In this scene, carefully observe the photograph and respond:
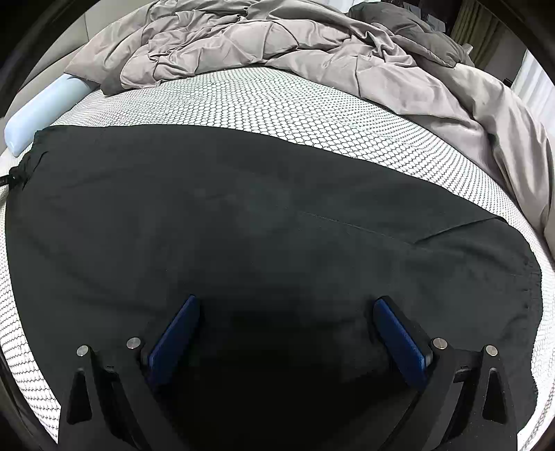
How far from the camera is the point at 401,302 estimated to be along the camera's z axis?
4.32 inches

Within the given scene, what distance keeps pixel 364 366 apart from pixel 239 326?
0.224 feet

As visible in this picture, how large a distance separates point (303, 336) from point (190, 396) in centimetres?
6.6

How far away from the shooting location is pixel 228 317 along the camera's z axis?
10.0 cm

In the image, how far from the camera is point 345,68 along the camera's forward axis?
12.41 inches

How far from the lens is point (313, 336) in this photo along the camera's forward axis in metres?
0.099

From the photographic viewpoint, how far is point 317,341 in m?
0.097

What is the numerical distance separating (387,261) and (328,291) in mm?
46

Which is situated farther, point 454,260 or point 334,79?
point 334,79

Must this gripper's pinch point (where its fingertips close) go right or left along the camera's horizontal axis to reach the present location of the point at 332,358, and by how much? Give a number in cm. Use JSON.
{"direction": "right", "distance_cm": 2.4}

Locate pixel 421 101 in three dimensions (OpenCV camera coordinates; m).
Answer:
(0.261, -0.254, 0.275)

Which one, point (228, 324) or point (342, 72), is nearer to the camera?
point (228, 324)

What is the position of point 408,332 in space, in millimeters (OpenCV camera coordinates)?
(52, 40, 71)

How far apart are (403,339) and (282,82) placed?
391 mm

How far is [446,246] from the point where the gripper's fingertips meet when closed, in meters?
0.132

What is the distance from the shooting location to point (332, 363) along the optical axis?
91 mm

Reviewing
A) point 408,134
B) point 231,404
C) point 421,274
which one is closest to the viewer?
point 231,404

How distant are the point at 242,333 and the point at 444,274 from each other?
141mm

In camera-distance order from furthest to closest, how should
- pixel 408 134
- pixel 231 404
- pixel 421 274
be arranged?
pixel 408 134, pixel 421 274, pixel 231 404

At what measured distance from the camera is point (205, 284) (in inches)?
4.24

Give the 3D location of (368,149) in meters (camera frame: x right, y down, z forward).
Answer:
(0.092, -0.094, 0.202)

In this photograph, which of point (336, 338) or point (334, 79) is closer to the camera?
point (336, 338)

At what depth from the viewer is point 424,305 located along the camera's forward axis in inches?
4.26

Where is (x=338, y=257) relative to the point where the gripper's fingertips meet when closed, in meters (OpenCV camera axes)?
(0.032, -0.024, -0.006)

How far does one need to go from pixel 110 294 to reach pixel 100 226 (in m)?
0.054

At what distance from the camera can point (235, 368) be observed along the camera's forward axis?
0.284ft

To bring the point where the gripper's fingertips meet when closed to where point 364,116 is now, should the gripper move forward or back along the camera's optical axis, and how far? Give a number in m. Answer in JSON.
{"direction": "forward", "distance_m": 0.124}
